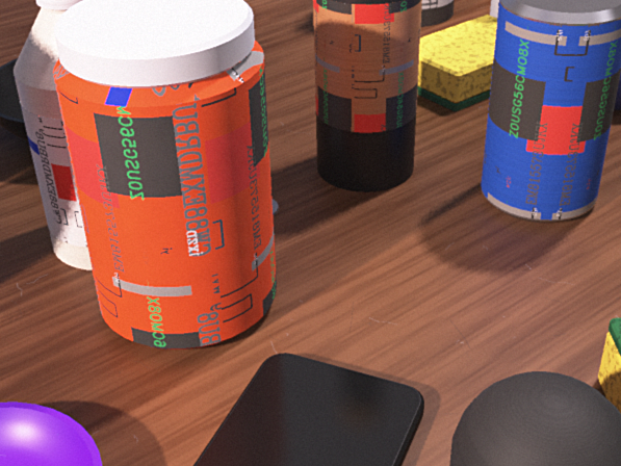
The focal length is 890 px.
Q: Determine whether the spot at pixel (216, 59) or the can located at (552, 96) is closer to the camera.
A: The nearer one is the spot at pixel (216, 59).
Q: In this picture, how far from the camera is the spot at pixel (353, 356)?
A: 41.3 cm from the camera.
Q: What's the depth of the jar located at (170, 160) in this frame?
A: It's about 35.6 cm away.
Q: How far into the scene is the spot at pixel (423, 107), counting from the camera?
A: Estimated at 62.2 cm.
Q: does the camera sit more than 71 cm from the spot at pixel (61, 416)
Yes or no?
A: no
Q: Answer this for the image: the spot at pixel (551, 368) closer to the camera than the spot at pixel (151, 79)? Yes or no?
A: no
